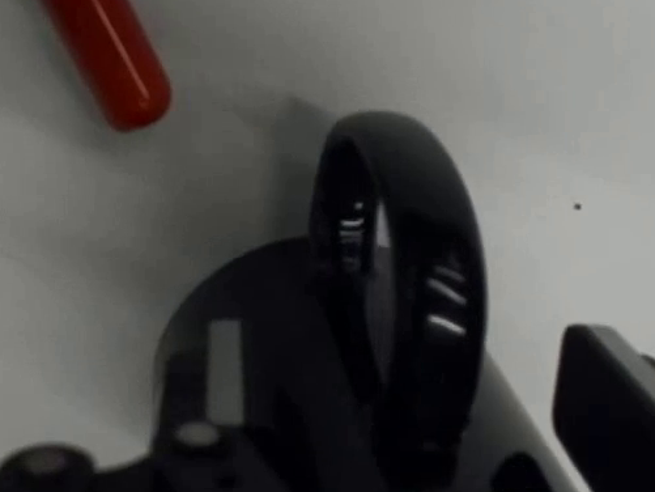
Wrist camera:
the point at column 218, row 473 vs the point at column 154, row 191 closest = point at column 218, row 473
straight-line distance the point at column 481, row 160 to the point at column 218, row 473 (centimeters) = 15.3
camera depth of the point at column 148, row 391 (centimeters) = 26.7
